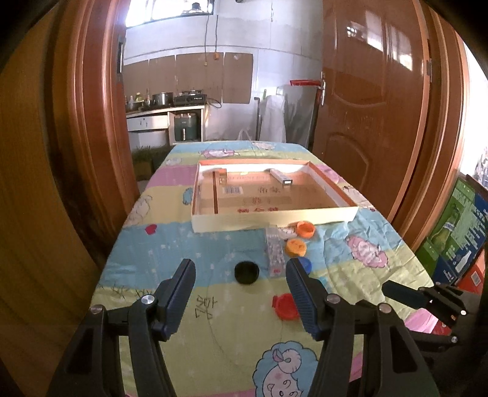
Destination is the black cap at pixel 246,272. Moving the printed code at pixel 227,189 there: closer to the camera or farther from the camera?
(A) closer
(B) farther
(A)
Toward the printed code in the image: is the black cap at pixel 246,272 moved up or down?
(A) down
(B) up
(B)
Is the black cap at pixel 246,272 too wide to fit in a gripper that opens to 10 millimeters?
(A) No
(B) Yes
(B)
